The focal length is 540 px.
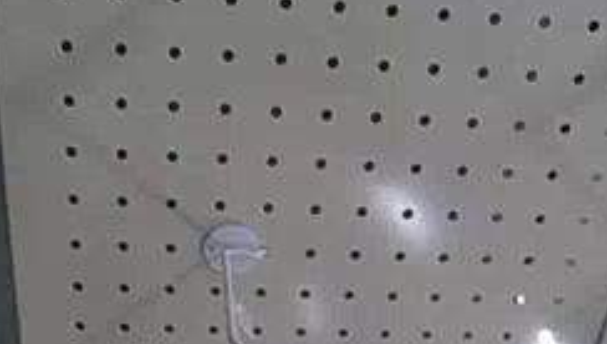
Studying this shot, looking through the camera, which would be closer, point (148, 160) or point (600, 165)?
point (148, 160)

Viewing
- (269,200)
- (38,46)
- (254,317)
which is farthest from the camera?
(254,317)

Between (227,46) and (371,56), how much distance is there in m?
0.079

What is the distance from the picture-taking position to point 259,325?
34.9 cm

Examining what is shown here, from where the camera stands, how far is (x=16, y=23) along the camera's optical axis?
27.2 centimetres

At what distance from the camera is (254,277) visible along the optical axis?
0.338m

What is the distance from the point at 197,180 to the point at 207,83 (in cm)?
5.7

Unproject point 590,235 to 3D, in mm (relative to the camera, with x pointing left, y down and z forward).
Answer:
(-183, 42, 367)

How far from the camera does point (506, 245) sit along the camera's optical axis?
1.177 ft

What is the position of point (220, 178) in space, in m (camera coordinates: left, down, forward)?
(0.050, 0.004, 0.315)

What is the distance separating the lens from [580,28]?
0.322 meters

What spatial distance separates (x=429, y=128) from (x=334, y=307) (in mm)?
128

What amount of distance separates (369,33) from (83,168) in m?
0.177

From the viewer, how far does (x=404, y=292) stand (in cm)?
35.8

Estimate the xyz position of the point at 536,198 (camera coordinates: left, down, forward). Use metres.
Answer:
(-0.142, 0.017, 0.351)

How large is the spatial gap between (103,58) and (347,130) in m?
0.141

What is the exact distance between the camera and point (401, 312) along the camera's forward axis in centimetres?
36.2

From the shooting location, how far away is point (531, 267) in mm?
367

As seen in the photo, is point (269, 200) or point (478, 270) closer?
point (269, 200)

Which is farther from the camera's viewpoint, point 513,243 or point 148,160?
point 513,243

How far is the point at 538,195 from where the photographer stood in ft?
1.152

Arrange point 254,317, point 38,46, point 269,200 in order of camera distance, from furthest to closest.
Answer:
point 254,317 > point 269,200 > point 38,46

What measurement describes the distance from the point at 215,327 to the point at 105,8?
20.5 centimetres
